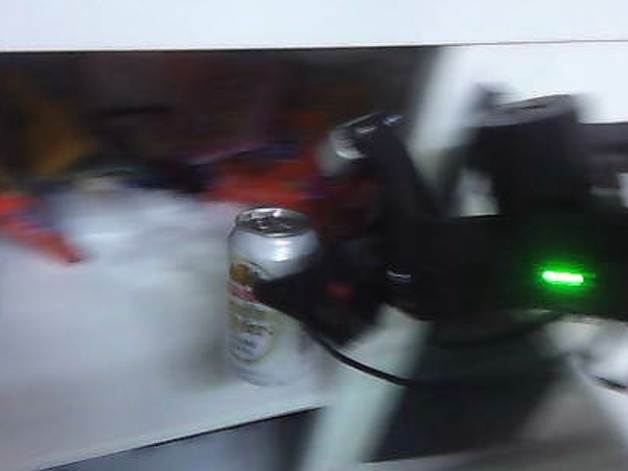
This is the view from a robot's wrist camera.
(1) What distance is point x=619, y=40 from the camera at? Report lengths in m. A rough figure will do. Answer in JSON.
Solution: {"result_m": 0.47}
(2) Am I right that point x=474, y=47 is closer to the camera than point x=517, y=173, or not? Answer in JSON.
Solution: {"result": false}
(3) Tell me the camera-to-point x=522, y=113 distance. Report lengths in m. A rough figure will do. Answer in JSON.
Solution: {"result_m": 0.37}
